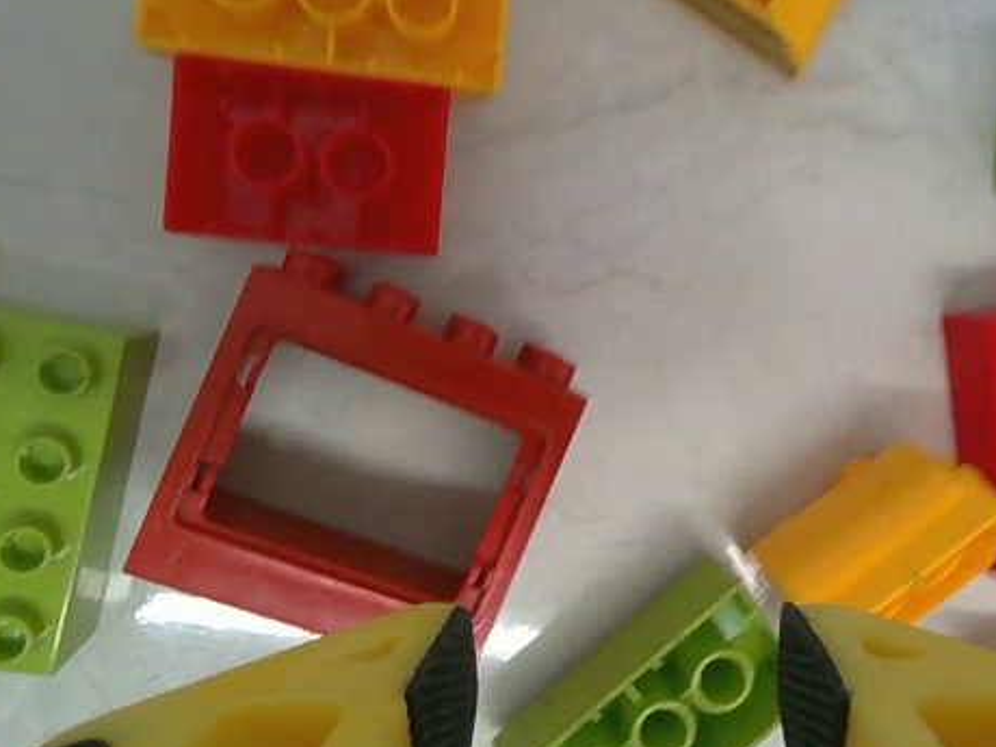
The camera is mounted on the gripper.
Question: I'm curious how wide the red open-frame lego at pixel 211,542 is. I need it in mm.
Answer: 63 mm.

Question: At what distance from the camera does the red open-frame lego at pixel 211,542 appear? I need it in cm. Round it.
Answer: 15 cm.

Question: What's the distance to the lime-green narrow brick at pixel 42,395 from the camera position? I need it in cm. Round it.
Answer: 15 cm.

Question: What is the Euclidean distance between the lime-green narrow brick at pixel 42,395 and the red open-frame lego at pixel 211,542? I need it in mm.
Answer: 40 mm.

